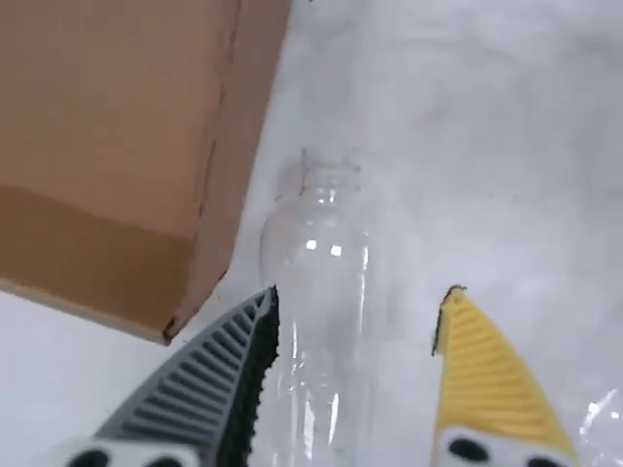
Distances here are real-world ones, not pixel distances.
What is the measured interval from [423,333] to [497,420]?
0.088m

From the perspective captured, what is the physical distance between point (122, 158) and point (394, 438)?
15.6cm

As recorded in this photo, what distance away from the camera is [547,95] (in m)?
0.139

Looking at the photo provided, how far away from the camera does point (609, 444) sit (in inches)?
6.75

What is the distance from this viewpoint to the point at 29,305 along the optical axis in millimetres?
194

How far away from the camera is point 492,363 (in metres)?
0.096

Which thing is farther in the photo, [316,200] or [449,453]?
[316,200]

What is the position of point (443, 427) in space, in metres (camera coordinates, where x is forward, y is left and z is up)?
(0.081, -0.024, -0.036)

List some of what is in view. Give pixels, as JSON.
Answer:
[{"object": "clear bottle", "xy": [317, 264]}]

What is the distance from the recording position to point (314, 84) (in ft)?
0.484

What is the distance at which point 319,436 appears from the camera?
0.189 metres

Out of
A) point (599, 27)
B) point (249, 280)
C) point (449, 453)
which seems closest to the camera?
point (449, 453)

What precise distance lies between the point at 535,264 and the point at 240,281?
0.357 ft

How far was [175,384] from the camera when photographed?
0.298 ft

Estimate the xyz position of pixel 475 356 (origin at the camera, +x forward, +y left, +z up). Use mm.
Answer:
(98, -36, -27)

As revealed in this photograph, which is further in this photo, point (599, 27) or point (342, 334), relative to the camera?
point (342, 334)

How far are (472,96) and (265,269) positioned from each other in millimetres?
95

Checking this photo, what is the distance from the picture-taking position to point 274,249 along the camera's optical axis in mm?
167
